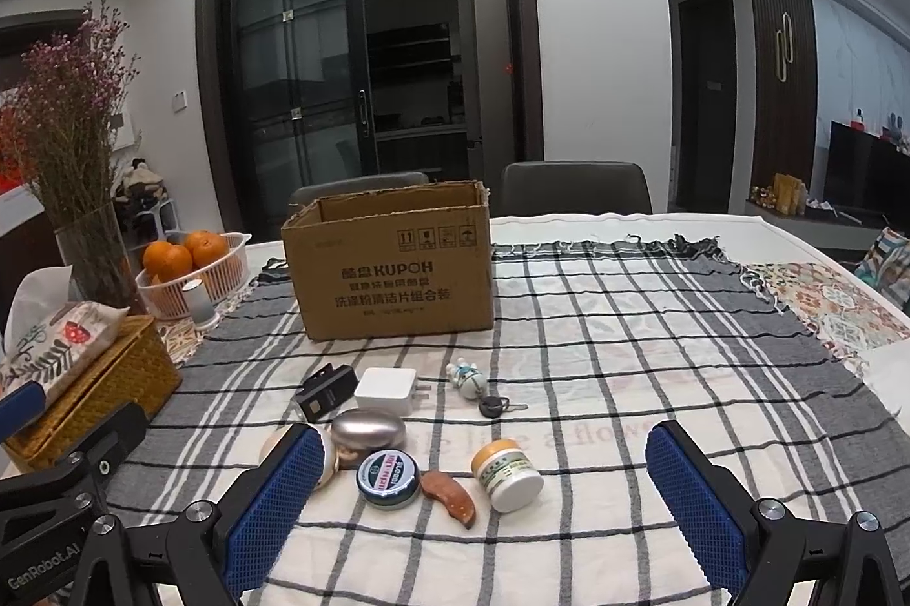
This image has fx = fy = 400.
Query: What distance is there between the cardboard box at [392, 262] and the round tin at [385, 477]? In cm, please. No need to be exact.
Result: 23 centimetres
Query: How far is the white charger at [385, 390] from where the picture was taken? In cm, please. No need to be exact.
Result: 35 centimetres
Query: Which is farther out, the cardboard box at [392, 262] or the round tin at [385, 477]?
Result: the cardboard box
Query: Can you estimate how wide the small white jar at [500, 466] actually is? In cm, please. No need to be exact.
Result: 4 centimetres
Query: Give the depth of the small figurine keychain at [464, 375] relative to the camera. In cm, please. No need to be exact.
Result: 37 centimetres
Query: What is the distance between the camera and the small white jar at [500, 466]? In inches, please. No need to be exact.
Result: 10 inches
